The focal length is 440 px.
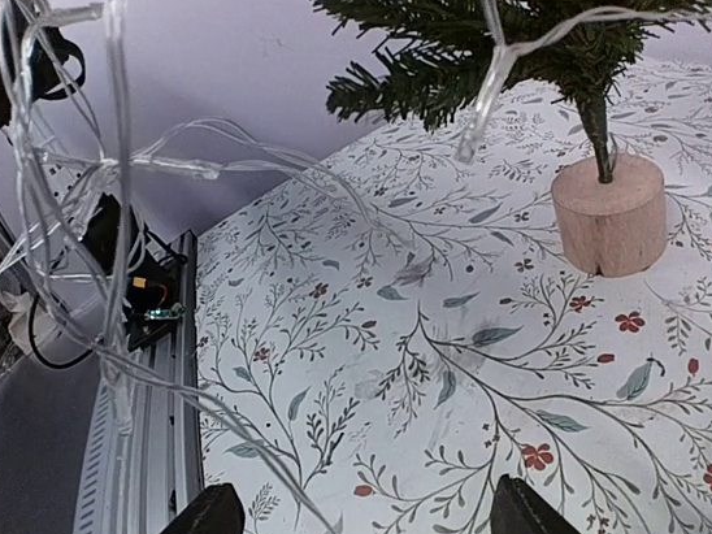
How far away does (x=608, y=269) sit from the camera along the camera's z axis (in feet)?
0.810

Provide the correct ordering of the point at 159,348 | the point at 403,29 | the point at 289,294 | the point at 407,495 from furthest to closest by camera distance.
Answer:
the point at 159,348 → the point at 289,294 → the point at 407,495 → the point at 403,29

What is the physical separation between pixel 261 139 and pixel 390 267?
0.450m

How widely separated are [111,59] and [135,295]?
0.399 metres

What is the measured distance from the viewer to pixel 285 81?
69.0 cm

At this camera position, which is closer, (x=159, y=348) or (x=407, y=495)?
(x=407, y=495)

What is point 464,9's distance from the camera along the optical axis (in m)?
0.162

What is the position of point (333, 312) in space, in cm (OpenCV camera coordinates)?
(-1.8, 3.7, 35.5)

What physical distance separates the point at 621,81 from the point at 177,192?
2.307 ft

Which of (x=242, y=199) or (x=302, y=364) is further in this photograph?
(x=242, y=199)

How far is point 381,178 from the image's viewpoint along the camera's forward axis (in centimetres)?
53.0

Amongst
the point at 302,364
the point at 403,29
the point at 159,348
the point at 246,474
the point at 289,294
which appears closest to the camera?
the point at 403,29

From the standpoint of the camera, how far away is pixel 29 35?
0.174 m

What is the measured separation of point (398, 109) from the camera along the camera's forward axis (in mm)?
167

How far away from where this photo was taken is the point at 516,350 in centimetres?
24.3

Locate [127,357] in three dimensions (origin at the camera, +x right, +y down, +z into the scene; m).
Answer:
(-0.259, 0.102, 0.450)

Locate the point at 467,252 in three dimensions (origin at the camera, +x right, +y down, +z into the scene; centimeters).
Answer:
(8.7, -1.1, 33.9)

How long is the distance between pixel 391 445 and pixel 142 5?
70.8cm

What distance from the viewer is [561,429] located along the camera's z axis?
190 millimetres

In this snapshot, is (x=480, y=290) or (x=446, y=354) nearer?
(x=446, y=354)

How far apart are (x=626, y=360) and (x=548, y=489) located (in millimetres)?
82

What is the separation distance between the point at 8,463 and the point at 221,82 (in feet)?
2.096

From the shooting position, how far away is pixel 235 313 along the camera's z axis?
426 millimetres
